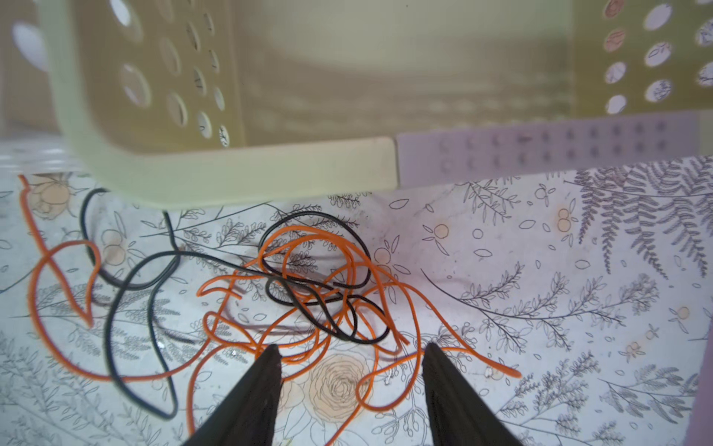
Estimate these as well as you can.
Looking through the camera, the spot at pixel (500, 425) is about 6 centimetres away.
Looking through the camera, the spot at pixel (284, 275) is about 13 centimetres away.
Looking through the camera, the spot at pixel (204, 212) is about 13 centimetres away.
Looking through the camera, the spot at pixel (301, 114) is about 13 centimetres away.
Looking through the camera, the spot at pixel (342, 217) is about 14 centimetres away.
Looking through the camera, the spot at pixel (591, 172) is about 15 centimetres away.
